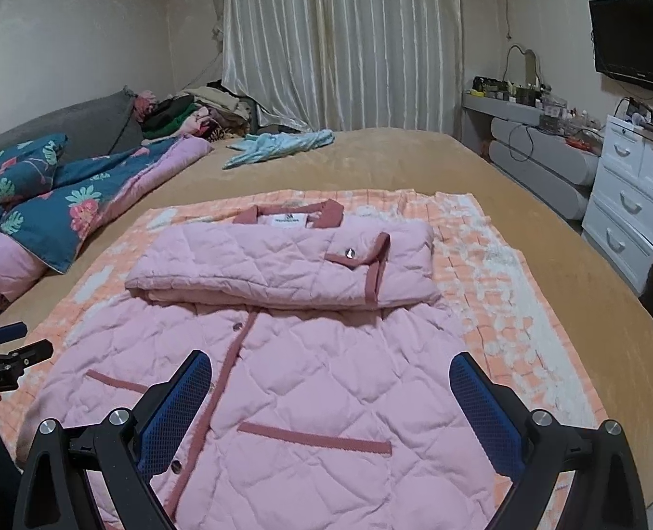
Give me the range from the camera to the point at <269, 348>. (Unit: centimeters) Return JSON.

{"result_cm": 33.1}

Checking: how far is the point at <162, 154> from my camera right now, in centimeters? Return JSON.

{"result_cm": 122.7}

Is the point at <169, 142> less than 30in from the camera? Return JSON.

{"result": false}

